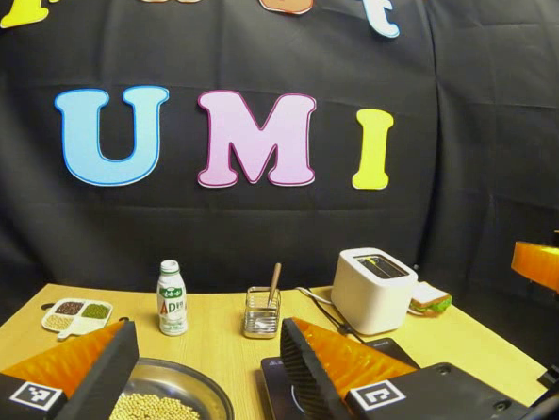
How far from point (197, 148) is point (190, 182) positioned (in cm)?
11.3

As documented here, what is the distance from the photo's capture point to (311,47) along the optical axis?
84.3 centimetres

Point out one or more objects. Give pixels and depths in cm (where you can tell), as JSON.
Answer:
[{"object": "stick", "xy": [275, 277], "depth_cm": 70.0}, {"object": "wooden table", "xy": [219, 350], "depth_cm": 57.6}, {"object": "sandwich", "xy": [429, 299], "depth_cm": 69.4}, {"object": "white toaster", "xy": [371, 291], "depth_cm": 60.3}, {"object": "cooktop", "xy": [287, 416]}, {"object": "small bottle", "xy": [172, 299], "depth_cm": 57.8}]

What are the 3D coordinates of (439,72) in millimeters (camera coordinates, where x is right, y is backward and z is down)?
(640, -909, -545)

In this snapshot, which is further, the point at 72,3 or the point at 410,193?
the point at 410,193

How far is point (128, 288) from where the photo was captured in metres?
0.814

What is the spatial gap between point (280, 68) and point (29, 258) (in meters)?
1.028

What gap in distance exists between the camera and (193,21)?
2.318 feet

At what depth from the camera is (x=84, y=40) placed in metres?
0.604

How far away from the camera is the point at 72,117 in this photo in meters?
0.656

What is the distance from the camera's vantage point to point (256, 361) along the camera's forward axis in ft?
1.815

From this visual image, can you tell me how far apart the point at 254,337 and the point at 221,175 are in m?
0.509

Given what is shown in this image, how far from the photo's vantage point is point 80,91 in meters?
0.647

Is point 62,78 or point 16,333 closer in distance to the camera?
point 16,333

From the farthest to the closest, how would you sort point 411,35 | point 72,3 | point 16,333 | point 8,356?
point 411,35 > point 72,3 > point 16,333 > point 8,356

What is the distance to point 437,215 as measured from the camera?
1.009 m

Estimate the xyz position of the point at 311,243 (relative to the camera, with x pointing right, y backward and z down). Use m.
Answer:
(0.107, -0.980, 0.125)

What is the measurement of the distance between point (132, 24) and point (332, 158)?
77.3 centimetres
